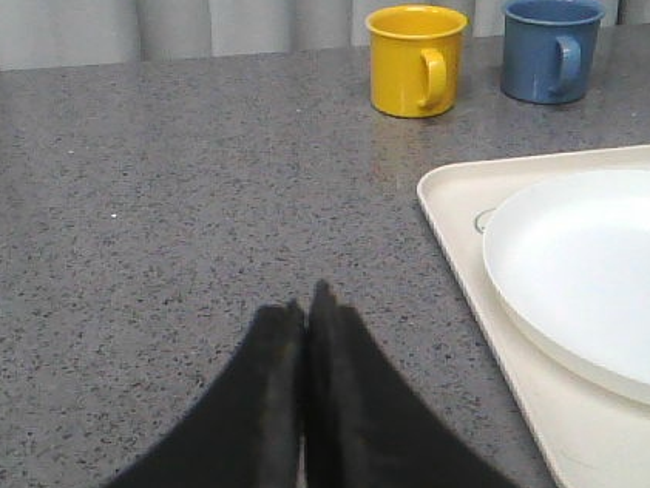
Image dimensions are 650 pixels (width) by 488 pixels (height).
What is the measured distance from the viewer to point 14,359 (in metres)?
0.367

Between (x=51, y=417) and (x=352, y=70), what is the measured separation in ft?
1.476

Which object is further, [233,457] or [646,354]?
[646,354]

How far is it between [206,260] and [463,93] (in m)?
0.308

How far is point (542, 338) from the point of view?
351 millimetres

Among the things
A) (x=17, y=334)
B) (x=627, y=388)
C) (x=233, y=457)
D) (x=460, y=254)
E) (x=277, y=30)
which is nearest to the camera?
(x=233, y=457)

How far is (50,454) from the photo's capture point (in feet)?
1.043

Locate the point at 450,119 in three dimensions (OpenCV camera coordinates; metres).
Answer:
(0.098, -0.098, 0.591)

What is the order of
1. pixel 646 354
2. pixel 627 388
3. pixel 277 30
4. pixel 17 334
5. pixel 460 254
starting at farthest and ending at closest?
pixel 277 30 > pixel 460 254 > pixel 17 334 > pixel 646 354 > pixel 627 388

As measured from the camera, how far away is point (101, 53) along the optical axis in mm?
713

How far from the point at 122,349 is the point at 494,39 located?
531 mm

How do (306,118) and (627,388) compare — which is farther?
(306,118)

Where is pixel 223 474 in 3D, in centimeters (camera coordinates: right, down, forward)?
(-0.9, 2.1, 7.0)

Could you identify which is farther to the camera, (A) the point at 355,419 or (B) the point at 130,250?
(B) the point at 130,250

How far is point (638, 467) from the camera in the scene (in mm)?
307

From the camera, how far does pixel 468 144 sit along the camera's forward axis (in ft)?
1.809

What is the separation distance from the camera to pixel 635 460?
0.309m

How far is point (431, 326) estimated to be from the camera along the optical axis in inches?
15.02

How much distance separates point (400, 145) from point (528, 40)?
13.9cm

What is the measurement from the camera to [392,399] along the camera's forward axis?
8.8 centimetres

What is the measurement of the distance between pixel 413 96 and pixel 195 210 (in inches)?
7.97

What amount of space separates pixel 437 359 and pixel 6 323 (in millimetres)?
217

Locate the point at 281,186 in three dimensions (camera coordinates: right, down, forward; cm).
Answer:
(-2.9, -3.9, 50.6)
